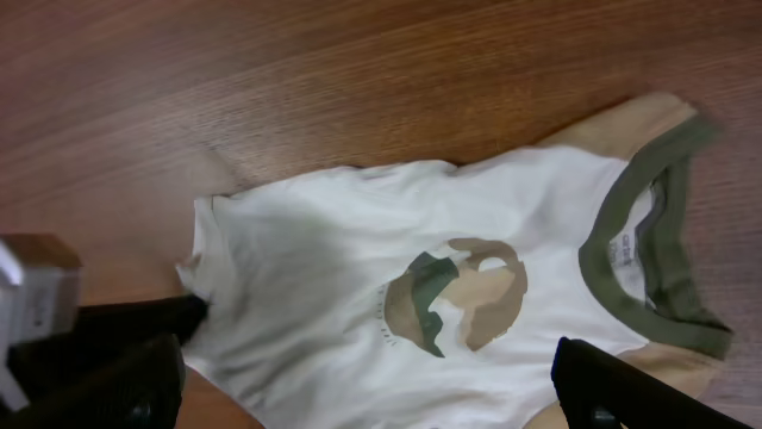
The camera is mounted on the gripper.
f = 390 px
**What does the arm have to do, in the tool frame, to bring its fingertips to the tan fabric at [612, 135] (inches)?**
It's 5.1 in to the right, 0.9 in up and 5.5 in forward in the gripper's frame.

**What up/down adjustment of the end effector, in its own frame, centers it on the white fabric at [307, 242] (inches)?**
It's 2.3 in down in the gripper's frame.

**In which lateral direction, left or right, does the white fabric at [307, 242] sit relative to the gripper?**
Left, that's it.

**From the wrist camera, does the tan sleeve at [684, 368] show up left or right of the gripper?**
The answer is right.

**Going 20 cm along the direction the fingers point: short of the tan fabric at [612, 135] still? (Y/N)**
N

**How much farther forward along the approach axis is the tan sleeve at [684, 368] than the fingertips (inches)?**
3.7 in forward.

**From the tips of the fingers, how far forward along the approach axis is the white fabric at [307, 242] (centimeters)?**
About 16.4 cm along the axis.

